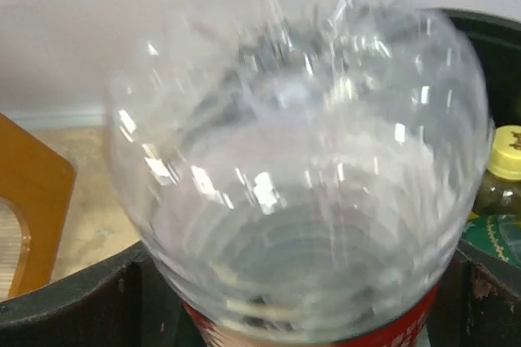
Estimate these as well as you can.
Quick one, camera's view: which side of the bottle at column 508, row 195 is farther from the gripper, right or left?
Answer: Right
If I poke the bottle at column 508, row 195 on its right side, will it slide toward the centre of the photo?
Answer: Yes
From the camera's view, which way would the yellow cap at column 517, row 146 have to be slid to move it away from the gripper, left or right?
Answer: Right
